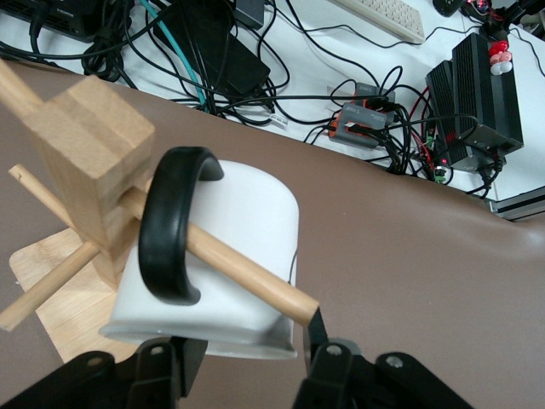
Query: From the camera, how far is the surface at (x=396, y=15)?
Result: ~0.771 m
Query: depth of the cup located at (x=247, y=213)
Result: ~0.136 m
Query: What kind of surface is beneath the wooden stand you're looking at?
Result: A brown tabletop
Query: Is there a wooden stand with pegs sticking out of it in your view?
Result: Yes, there is.
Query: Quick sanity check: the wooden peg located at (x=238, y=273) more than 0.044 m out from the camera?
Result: yes
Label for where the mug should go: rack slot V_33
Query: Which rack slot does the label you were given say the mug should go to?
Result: Rack slot V_33
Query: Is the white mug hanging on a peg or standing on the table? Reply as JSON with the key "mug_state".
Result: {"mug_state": "hanging on a peg"}
